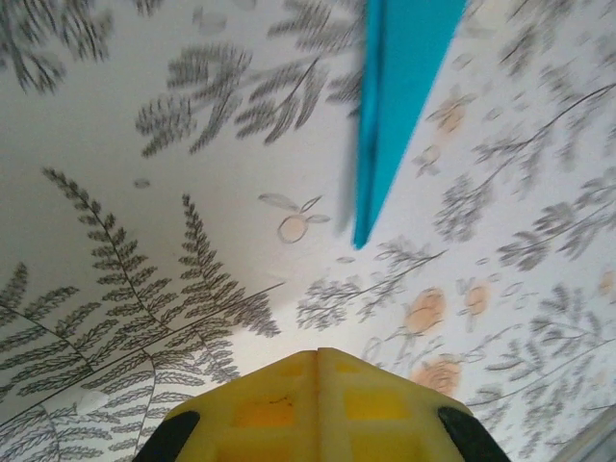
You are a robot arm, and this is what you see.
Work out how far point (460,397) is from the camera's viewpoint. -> Somewhere near 16.4 centimeters.
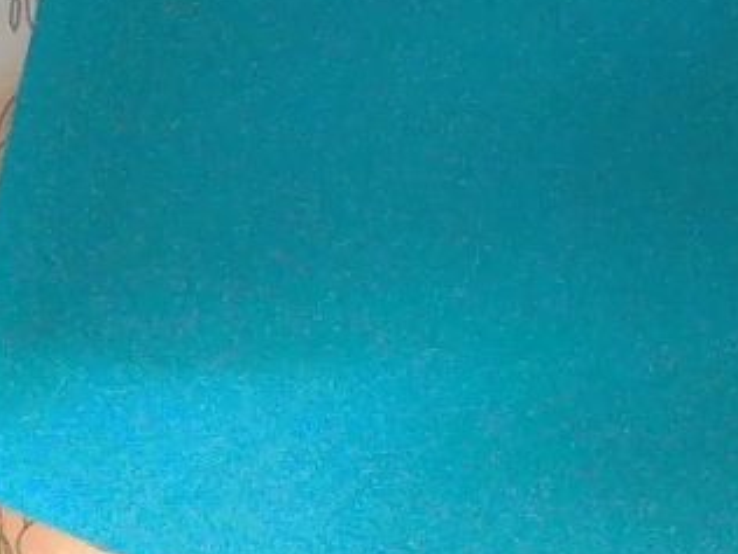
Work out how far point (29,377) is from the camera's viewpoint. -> Somewhere near 11.7 centimeters.
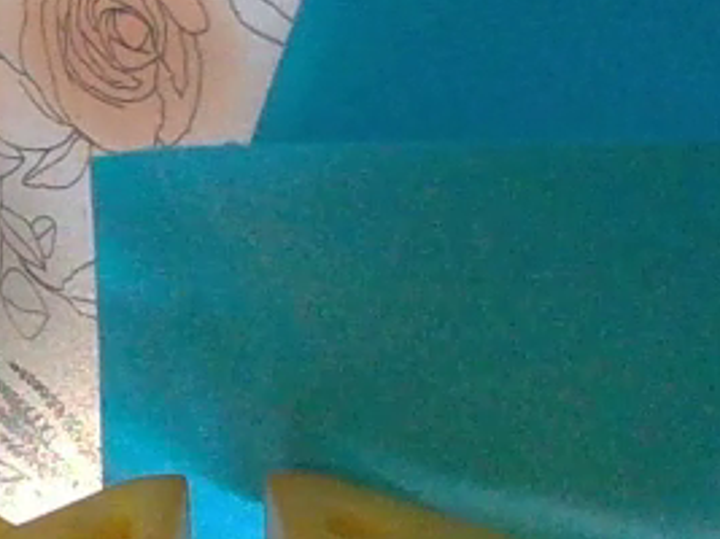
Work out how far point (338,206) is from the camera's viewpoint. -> Somewhere near 7.3 centimeters.
